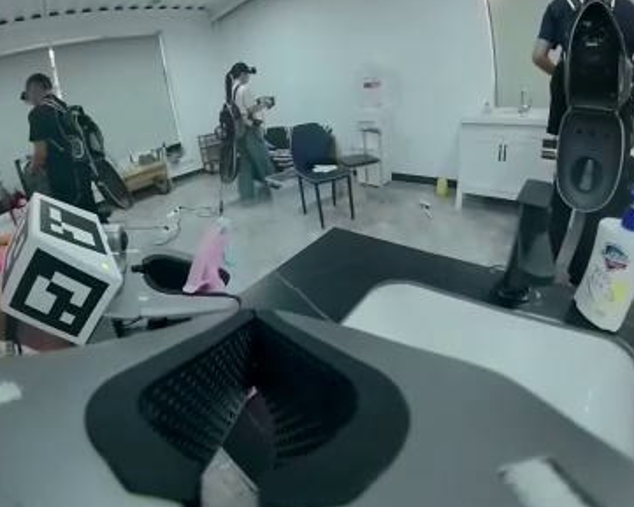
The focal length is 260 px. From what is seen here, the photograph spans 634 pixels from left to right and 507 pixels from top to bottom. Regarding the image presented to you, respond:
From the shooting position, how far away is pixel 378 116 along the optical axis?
2.437 meters

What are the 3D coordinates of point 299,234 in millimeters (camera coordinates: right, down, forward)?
(-137, -150, 2135)

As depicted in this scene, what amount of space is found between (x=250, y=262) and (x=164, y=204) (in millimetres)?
1894

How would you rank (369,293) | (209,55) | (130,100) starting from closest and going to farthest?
(369,293) < (130,100) < (209,55)

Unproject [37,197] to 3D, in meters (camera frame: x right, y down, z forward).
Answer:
(-0.195, -0.027, 0.123)

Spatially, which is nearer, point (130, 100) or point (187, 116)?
point (130, 100)

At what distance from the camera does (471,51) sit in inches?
70.99

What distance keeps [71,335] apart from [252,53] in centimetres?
417.9

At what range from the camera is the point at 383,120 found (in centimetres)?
250.4

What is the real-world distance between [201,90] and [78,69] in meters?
1.942

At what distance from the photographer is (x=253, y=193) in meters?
2.833

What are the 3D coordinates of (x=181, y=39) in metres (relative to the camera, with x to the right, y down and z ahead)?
(-2.000, -3.222, 2.833)

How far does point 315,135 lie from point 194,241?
142.5cm

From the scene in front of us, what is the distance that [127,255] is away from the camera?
21.4cm

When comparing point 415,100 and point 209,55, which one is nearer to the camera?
point 415,100

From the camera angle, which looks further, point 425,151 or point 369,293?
point 425,151

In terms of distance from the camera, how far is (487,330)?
0.369 m

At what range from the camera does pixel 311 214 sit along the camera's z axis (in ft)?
7.830

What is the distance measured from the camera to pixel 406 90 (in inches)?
90.66

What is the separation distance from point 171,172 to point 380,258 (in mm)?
4152

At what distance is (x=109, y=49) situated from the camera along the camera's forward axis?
2231 mm

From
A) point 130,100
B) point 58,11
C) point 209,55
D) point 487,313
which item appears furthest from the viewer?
point 209,55

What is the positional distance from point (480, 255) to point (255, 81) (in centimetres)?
358.8
